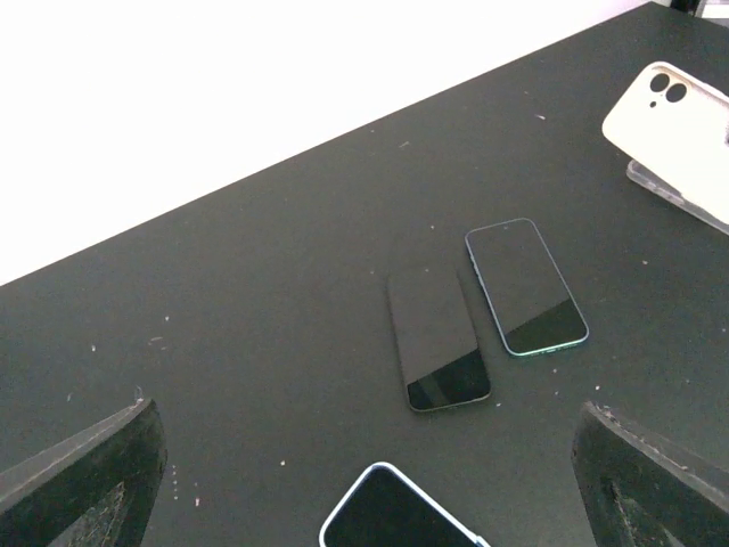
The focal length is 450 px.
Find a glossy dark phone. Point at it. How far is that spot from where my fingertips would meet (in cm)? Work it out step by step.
Where the fingertips would meet: at (368, 431), depth ≈ 9.6 cm
Glossy dark phone: at (538, 316), depth ≈ 39.2 cm
Ahead = object depth - fingertip depth = 39.2 - 9.6 = 29.6 cm
Right of the fingertips ≈ 15.1 cm
Down from the fingertips ≈ 0.1 cm
Total distance = √(ahead² + right² + down²) = √(29.6² + 15.1² + 0.1²) = 33.2 cm
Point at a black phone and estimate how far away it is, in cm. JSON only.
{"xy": [383, 509], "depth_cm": 32.0}
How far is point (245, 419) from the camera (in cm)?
39.6
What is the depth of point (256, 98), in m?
0.556
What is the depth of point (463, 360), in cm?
38.2
